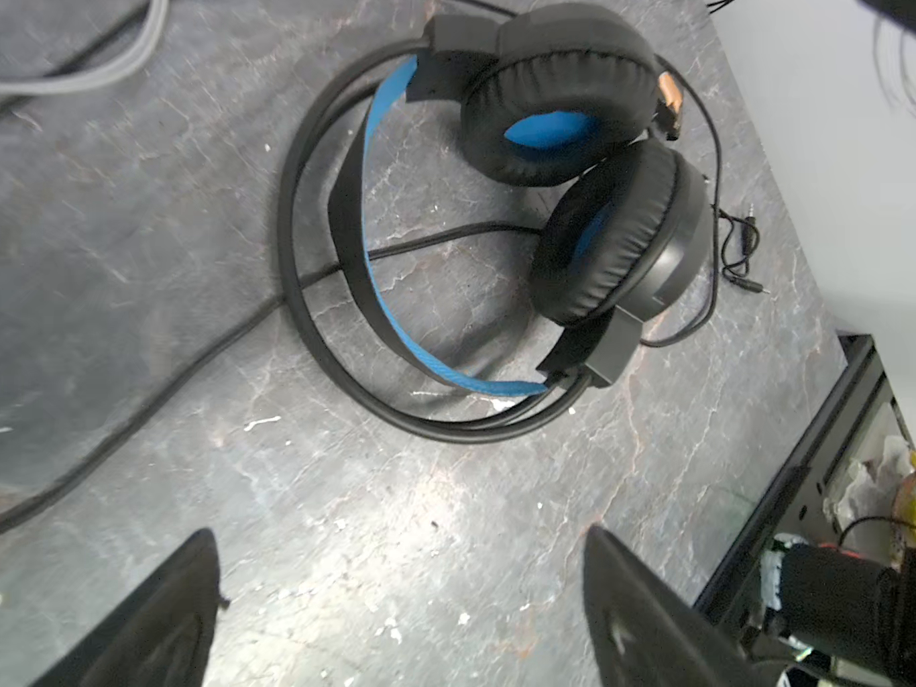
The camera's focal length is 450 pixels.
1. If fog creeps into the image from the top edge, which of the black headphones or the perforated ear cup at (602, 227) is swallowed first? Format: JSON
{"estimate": "the black headphones"}
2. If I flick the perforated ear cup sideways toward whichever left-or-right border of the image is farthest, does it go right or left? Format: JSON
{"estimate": "left"}
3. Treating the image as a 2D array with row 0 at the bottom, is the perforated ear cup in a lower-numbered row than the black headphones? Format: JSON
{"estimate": "yes"}
